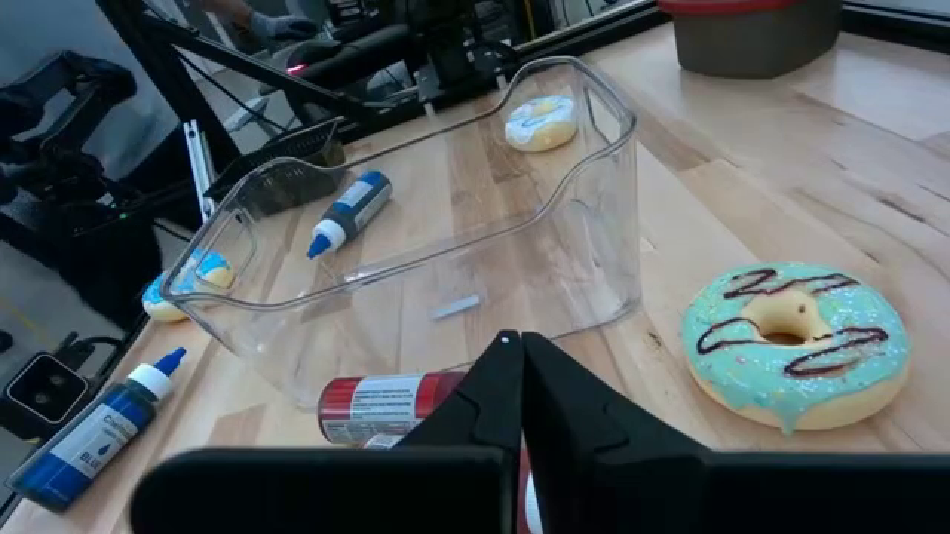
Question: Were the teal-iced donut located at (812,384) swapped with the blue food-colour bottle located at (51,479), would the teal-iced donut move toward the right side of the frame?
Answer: no

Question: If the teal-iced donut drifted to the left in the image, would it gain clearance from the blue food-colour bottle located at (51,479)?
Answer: no

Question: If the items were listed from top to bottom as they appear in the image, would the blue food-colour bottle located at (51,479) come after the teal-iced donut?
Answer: yes

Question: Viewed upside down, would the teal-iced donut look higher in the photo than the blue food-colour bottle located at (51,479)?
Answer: no

